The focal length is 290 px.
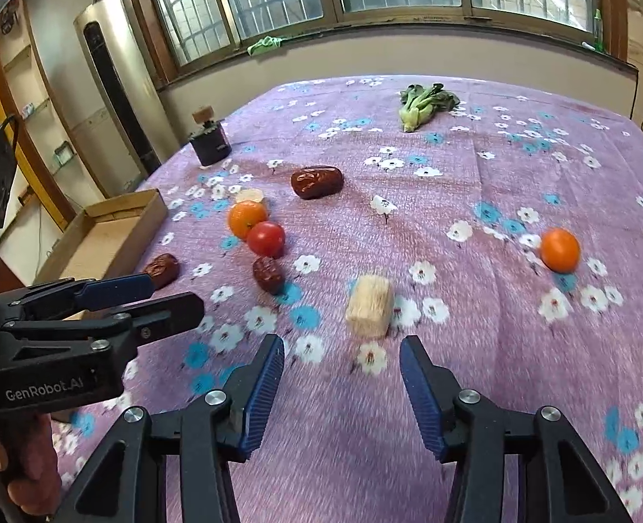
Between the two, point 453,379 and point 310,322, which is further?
point 310,322

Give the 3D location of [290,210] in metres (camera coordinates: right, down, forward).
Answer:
(-0.030, -0.049, 0.275)

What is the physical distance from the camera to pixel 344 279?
0.209 metres

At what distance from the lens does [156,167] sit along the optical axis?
1.720 metres

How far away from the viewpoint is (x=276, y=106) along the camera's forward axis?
0.558 meters

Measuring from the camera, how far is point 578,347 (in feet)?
0.387

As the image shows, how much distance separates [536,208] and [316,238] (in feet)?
0.660

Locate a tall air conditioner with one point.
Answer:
(113, 82)

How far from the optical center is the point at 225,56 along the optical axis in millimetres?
1395

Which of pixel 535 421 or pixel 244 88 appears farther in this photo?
pixel 244 88

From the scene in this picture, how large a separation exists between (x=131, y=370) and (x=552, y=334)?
314 millimetres

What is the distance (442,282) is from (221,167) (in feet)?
1.171

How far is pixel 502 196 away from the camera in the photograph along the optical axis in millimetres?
225

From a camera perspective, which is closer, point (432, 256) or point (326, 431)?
point (326, 431)

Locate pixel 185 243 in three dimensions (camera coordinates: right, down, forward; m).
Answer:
(-0.149, -0.020, 0.294)

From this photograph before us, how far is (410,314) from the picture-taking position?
0.579 feet

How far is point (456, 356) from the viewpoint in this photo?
148 mm

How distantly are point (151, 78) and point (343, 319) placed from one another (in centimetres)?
227.4
